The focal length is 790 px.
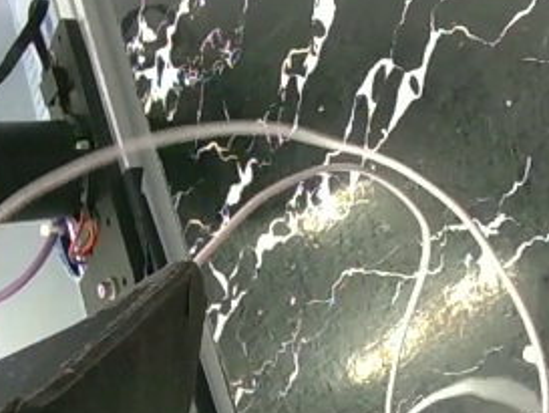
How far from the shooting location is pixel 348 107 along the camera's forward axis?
11.74 inches

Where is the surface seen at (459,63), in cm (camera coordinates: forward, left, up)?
(24.6, -5.9, 4.6)

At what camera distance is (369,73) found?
0.286 metres

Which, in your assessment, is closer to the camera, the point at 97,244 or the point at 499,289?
the point at 499,289

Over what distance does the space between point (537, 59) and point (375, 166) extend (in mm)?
84

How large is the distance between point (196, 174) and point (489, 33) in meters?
0.213

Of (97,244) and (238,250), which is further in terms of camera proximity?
(97,244)

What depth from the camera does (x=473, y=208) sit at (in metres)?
0.246

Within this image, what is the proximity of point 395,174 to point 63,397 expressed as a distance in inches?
7.93

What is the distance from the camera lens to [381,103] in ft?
0.926

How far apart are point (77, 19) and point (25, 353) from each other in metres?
0.467

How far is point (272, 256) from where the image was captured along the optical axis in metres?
0.357

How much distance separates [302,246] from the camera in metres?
0.335

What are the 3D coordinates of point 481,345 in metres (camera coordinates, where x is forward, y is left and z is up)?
(0.249, -0.067, -0.045)

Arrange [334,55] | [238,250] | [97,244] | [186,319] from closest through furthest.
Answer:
[186,319]
[334,55]
[238,250]
[97,244]

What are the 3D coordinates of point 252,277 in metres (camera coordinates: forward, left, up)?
(0.374, 0.009, -0.032)

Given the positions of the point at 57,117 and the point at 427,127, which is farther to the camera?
the point at 57,117

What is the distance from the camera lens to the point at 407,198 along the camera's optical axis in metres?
0.274

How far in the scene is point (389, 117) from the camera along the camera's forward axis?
278mm

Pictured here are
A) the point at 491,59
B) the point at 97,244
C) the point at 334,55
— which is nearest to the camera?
the point at 491,59

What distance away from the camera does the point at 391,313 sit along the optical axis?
0.287 metres

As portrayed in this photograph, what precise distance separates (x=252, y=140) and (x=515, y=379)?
17.3 cm

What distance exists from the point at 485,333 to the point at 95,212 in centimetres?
32.2
